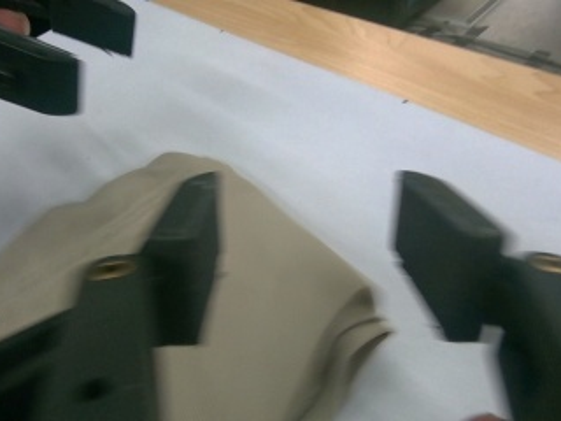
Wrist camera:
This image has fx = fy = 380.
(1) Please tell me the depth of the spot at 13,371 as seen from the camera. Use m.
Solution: About 0.061 m
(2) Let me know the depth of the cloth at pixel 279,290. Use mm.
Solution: About 187 mm
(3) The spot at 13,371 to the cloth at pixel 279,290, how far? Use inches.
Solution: About 5.3 in
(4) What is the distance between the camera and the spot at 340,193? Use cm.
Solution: About 21.9 cm
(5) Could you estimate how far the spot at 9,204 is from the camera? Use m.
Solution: About 0.265 m
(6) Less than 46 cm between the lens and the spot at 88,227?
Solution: Yes
